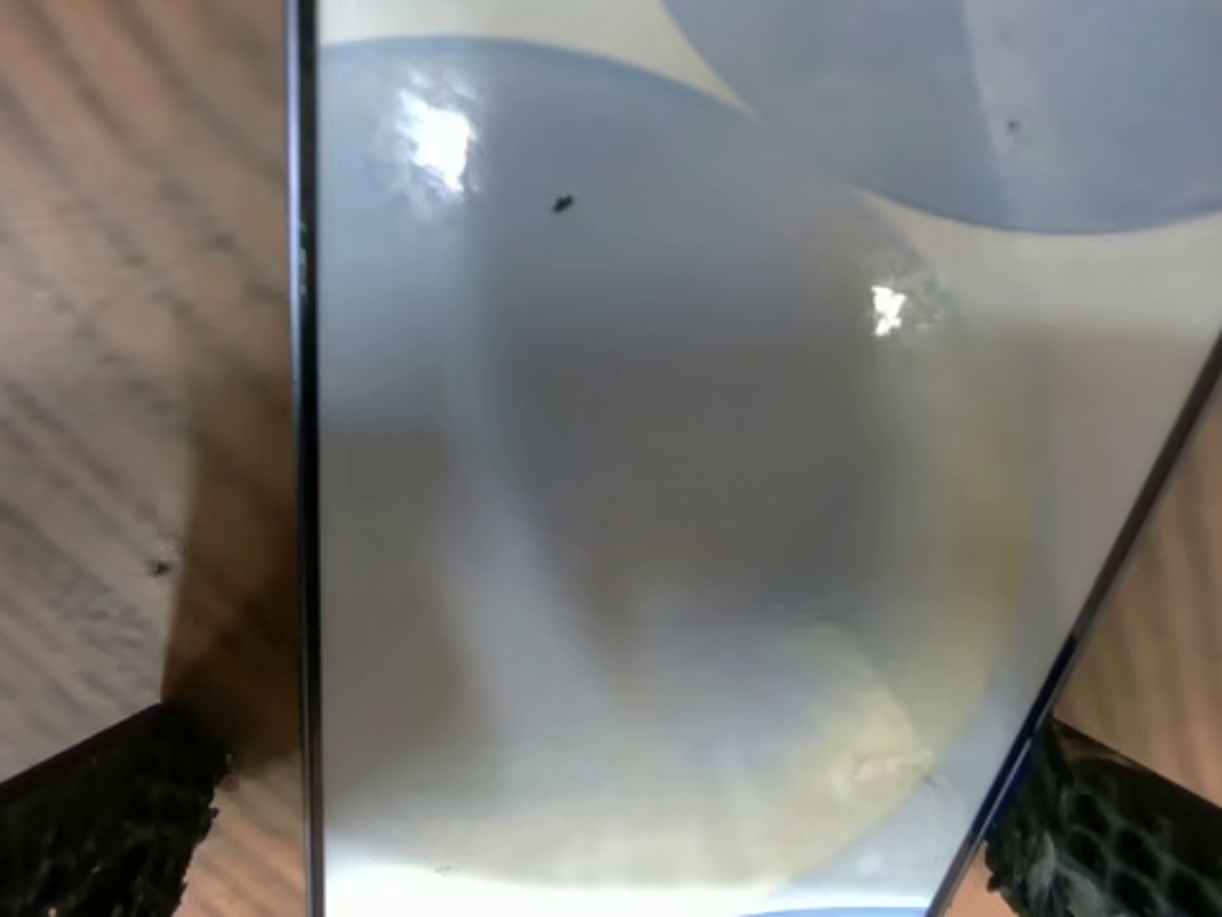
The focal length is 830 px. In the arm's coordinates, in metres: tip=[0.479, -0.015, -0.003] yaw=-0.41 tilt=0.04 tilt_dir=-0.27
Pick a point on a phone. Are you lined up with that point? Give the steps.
Phone: pixel (785, 276)
Going straight down, the gripper lands at: (599, 752)
Gap right in the picture ≈ 0.016 m
Gap up in the picture ≈ 0.055 m
Picture right, in the arm's axes = (cos(yaw), sin(yaw)) = (cos(-0.41), sin(-0.41)) = (0.917, -0.399)
Picture up, in the arm's axes = (-sin(yaw), cos(yaw)) = (0.399, 0.917)
Move = gap right * picture right + gap up * picture up = 0.016 * (0.917, -0.399) + 0.055 * (0.399, 0.917) = (0.037, 0.044) m
Target = tip + move = (0.479, -0.015) + (0.037, 0.044) = (0.516, 0.029) m
Length of the move = sqrt(0.037^2 + 0.044^2) = 0.057 m
Lined up (within 0.02 m)? 0.057 >= 0.02, so no
